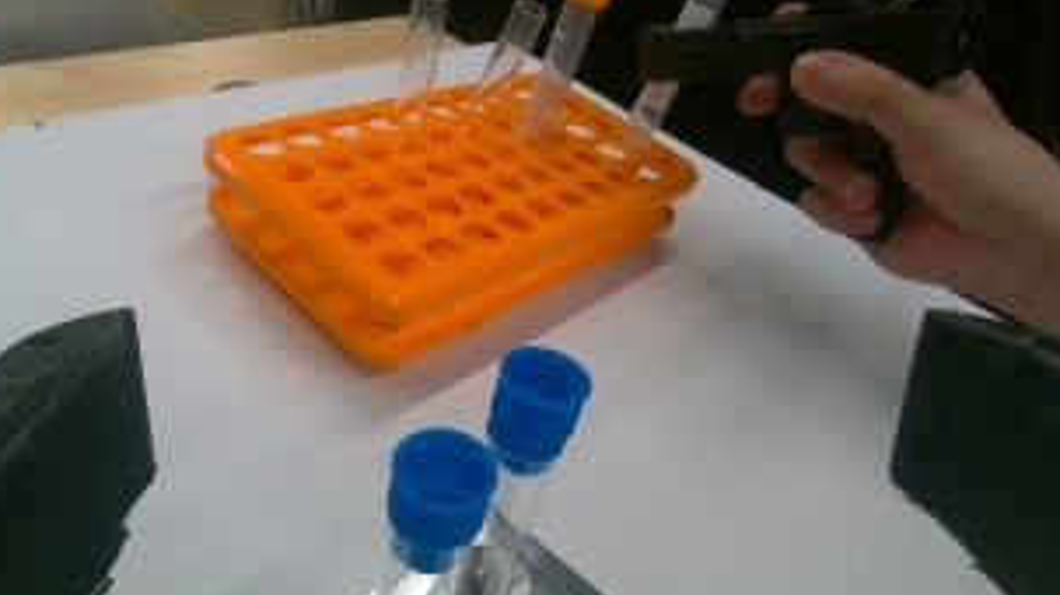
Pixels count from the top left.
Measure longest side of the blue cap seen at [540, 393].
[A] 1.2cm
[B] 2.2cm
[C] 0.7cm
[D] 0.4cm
[B]

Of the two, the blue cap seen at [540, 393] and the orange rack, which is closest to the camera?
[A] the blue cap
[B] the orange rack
[A]

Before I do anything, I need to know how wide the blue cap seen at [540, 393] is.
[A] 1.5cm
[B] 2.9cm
[A]

